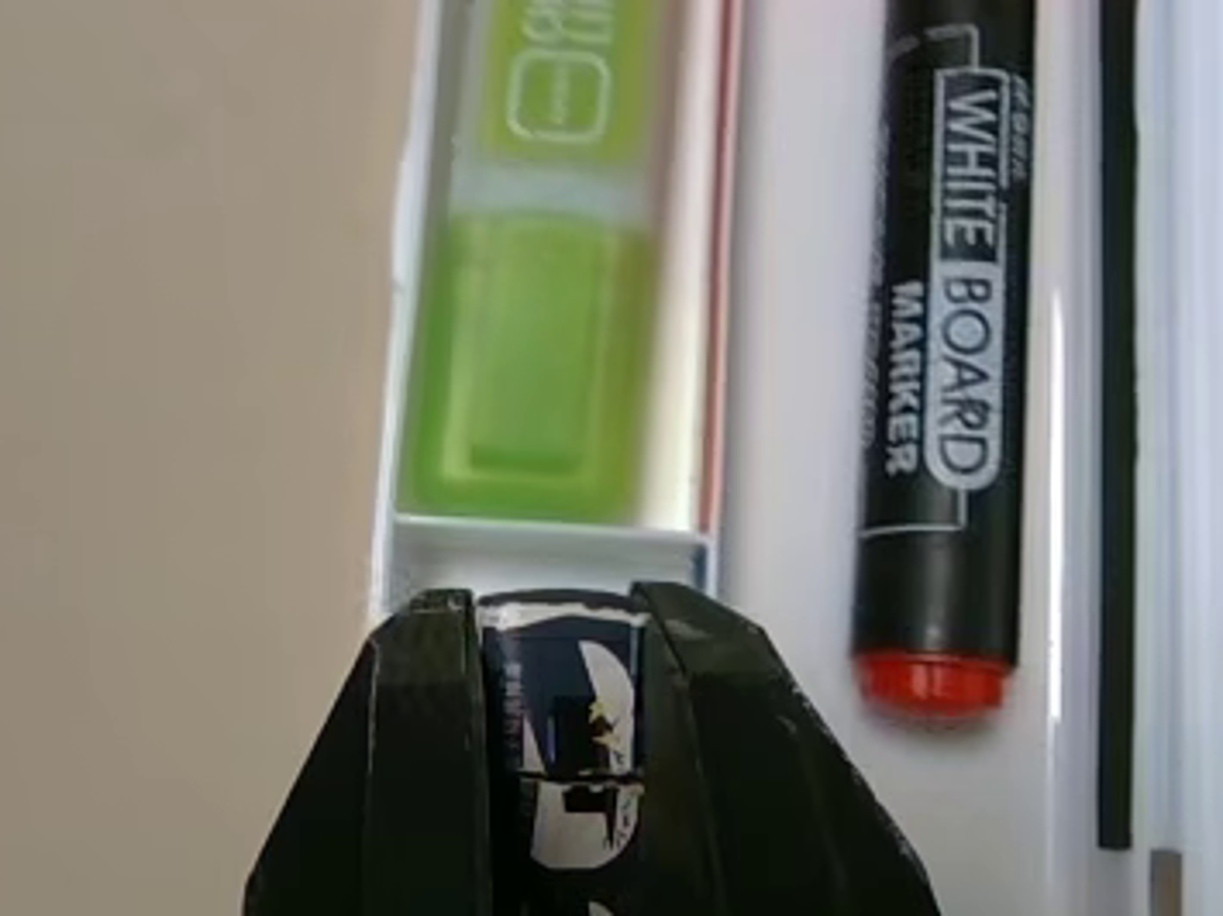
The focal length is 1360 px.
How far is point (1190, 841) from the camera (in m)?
0.14
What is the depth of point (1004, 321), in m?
0.15
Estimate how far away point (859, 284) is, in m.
0.16
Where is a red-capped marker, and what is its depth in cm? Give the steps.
Location: (952, 273)
Endpoints: (879, 222), (1027, 227)
Apparent size = sqrt((1027 - 879)^2 + (227 - 222)^2) = 148 px
Physical size: about 1.6 cm
Depth = focal length * physical size / apparent size = 1360 * 1.6 / 148 = 14.7 cm
